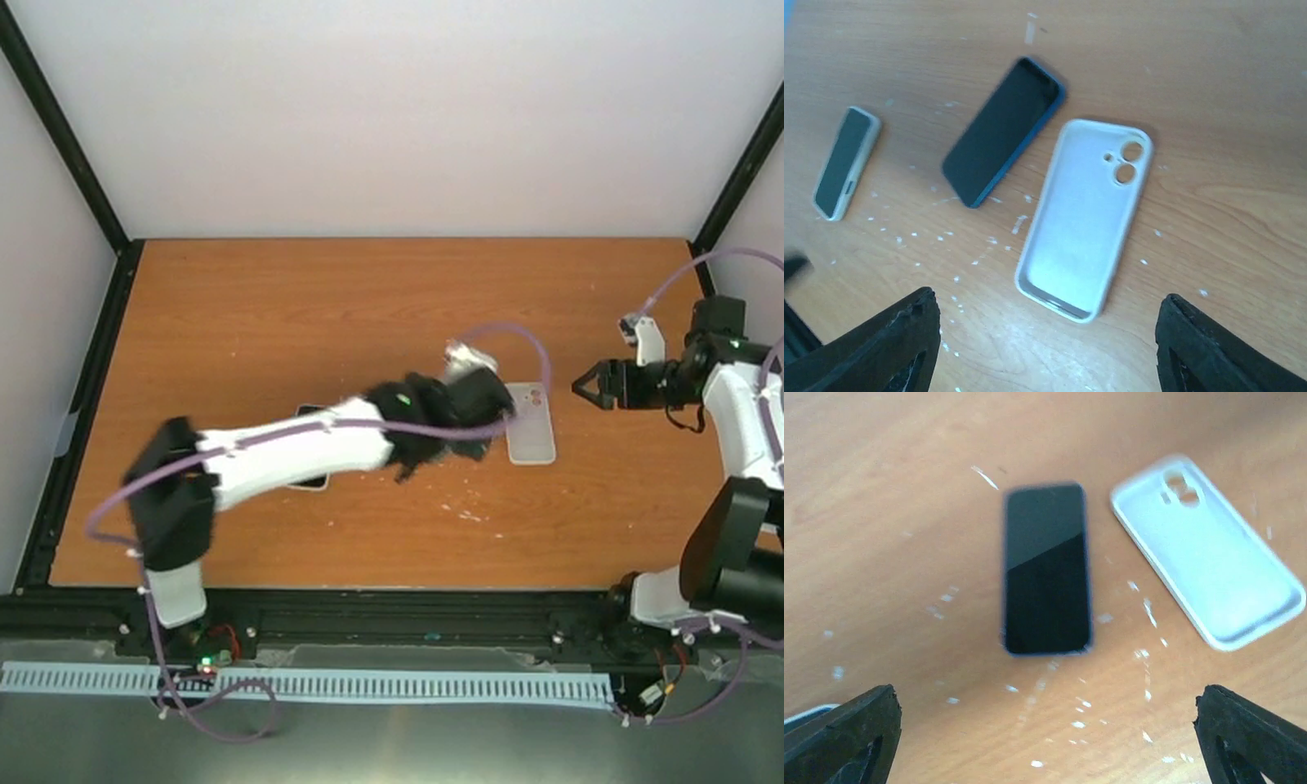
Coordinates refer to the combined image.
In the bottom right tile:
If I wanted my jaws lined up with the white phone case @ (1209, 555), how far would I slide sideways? right: 12.9 cm
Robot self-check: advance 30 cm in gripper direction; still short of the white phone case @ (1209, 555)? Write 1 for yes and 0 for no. 0
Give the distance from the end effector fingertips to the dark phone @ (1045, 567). 17.8 cm
